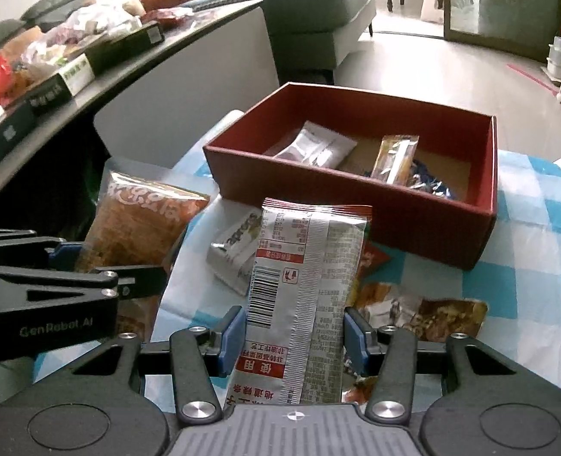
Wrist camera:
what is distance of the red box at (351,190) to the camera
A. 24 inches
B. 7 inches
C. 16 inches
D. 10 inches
D

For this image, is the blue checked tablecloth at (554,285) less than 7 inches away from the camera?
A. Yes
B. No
B

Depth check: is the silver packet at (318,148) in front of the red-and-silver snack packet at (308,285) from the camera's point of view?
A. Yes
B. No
B

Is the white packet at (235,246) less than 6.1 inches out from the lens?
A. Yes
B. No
B

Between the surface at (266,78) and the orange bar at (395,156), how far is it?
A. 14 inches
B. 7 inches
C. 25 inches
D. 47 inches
C

